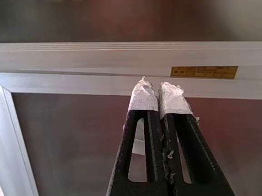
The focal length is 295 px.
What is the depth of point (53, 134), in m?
0.47
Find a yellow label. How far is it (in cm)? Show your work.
Pixel: (204, 71)
Edge pixels: (170, 73), (236, 72)
Apparent span = √((236 - 170)² + (73 - 72)²) = 66 px
Physical span ≈ 8.8 cm
Depth = focal length × physical span / apparent span = 295 × 8.8 / 66 = 39.3 cm
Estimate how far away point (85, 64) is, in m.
0.38
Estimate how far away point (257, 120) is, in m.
0.44
